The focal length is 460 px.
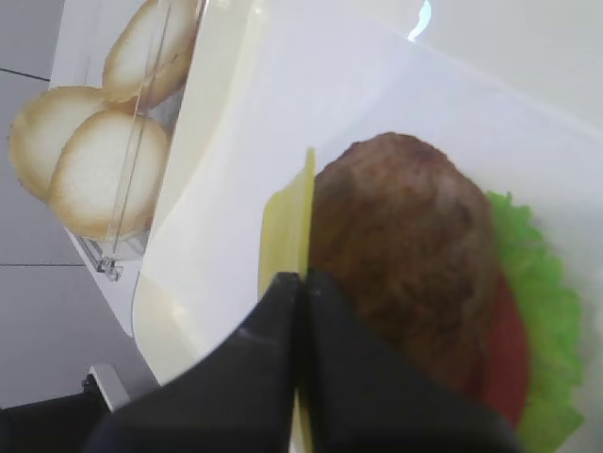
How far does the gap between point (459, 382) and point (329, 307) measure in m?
0.05

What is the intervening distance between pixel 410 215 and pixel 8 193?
101.4cm

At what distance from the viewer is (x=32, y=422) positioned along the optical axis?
0.44 metres

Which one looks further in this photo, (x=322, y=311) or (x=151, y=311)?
(x=151, y=311)

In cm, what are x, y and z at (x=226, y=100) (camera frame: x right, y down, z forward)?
(-4.8, -6.9, 28.4)

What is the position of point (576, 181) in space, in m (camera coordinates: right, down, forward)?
(0.081, -0.009, 0.139)

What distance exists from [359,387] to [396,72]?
15.5 cm

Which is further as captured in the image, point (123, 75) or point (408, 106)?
point (123, 75)

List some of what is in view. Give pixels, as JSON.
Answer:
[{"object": "cheese", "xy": [288, 227]}]

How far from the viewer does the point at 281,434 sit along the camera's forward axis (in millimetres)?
53

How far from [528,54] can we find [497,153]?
0.03 meters

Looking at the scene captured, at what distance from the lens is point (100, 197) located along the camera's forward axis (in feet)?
0.99

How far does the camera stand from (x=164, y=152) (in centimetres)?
28.9

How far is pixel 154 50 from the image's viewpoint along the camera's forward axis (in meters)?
0.26

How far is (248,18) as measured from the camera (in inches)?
10.70

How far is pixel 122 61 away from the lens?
31.2 centimetres

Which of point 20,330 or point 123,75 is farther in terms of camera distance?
point 20,330

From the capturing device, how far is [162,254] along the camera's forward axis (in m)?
0.30
